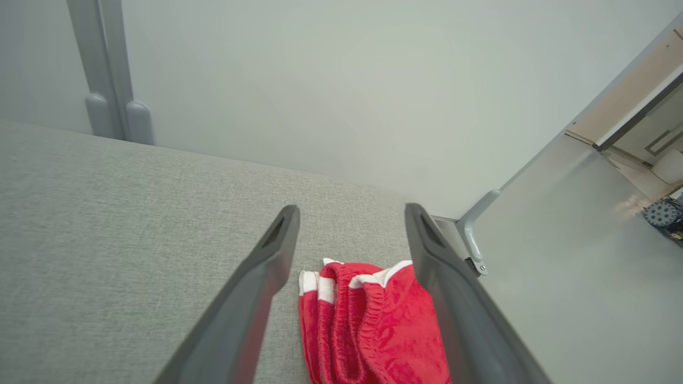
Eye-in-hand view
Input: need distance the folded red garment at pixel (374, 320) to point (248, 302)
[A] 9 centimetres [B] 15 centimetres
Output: B
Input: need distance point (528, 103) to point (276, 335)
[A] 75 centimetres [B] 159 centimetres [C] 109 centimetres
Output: A
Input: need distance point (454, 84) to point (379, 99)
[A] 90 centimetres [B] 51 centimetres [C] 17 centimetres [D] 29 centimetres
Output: C
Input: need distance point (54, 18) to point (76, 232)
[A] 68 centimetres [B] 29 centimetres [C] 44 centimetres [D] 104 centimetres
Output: C
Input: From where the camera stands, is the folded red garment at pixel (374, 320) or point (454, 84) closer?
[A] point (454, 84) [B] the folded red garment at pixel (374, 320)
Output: B
